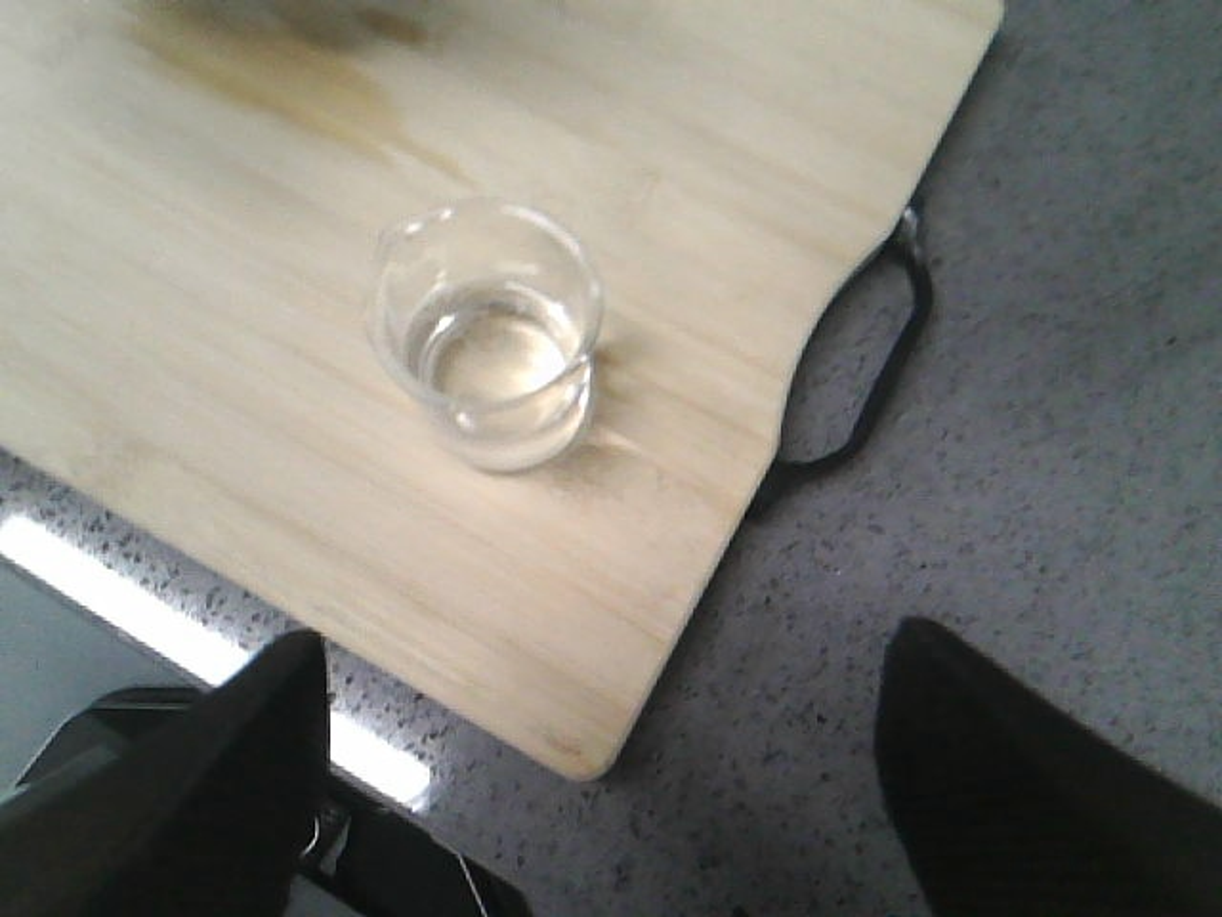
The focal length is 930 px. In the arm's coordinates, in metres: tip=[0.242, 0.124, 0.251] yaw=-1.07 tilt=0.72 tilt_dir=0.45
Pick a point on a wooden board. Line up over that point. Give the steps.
Wooden board: at (210, 161)
Going straight down, the gripper lands at: (605, 738)
Error right in the image ≈ -0.107 m
Error up in the image ≈ 0.159 m
Image right, in the arm's axes = (cos(yaw), sin(yaw)) = (cos(-1.07), sin(-1.07)) = (0.480, -0.877)
Image up, in the arm's axes = (-sin(yaw), cos(yaw)) = (0.877, 0.480)
Move = error right × image right + error up × image up = -0.107 × (0.480, -0.877) + 0.159 × (0.877, 0.480) = (0.088, 0.170) m
New position = tip + move = (0.242, 0.124) + (0.088, 0.170) = (0.330, 0.294) m
Length of the move = √(0.088² + 0.170²) = 0.191 m
Lined up before moving (within 0.02 m)? 0.191 ≥ 0.02, so no
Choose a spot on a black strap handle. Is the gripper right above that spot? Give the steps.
Black strap handle: at (787, 472)
Going straight down, the gripper lands at: (605, 738)
Error right in the image ≈ 0.051 m
Error up in the image ≈ 0.067 m
Image right, in the arm's axes = (cos(yaw), sin(yaw)) = (cos(-1.07), sin(-1.07)) = (0.480, -0.877)
Image up, in the arm's axes = (-sin(yaw), cos(yaw)) = (0.877, 0.480)
Move = error right × image right + error up × image up = 0.051 × (0.480, -0.877) + 0.067 × (0.877, 0.480) = (0.083, -0.013) m
New position = tip + move = (0.242, 0.124) + (0.083, -0.013) = (0.325, 0.111) m
Length of the move = √(0.083² + (-0.013)²) = 0.084 m
Lined up (within 0.02 m)? 0.084 ≥ 0.02, so no
